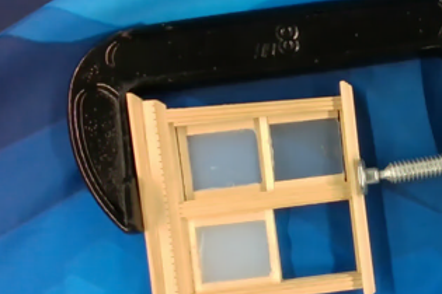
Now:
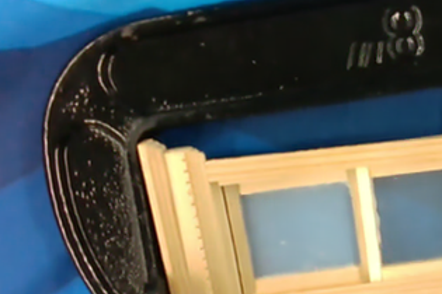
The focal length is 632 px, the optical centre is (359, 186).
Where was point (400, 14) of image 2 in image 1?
[285, 28]
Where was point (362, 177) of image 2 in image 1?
[263, 123]
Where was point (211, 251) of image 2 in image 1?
[166, 164]
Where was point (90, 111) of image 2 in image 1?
[99, 78]
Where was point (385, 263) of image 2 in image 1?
[276, 180]
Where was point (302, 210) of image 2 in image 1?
[225, 146]
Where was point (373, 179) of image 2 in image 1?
[269, 125]
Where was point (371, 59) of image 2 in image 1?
[268, 52]
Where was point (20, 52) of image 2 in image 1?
[60, 45]
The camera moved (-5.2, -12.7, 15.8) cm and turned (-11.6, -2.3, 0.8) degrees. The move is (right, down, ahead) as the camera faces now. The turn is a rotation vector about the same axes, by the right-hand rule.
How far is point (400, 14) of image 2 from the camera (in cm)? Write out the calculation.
In image 1: (285, 28)
Lens distortion: small
Corrected for the turn = (285, 28) rotated by (11.6, 2.3, -0.8) degrees = (303, -115)
Parallax in y = -115 - 14 = -129 px
Pixels from centre = -115 - 186 = -301 px
Depth = (focal length * move down - pixels from centre * move ahead) / parallax = (632 * (-12.7) - (-301) * 15.8) / (-129) = (-8026.4 - (-4755.8)) / (-129) = -3270.6 / (-129) = 25.4 cm
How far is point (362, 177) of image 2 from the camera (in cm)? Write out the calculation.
In image 1: (263, 123)
Lens distortion: small
Corrected for the turn = (263, 123) rotated by (11.6, 2.3, -0.8) degrees = (284, -9)
Parallax in y = -9 - 177 = -186 px
Pixels from centre = -9 - 186 = -195 px
Depth = (focal length * move down - pixels from centre * move ahead) / parallax = (632 * (-12.7) - (-195) * 15.8) / (-186) = (-8026.4 - (-3081)) / (-186) = -4945.4 / (-186) = 26.6 cm
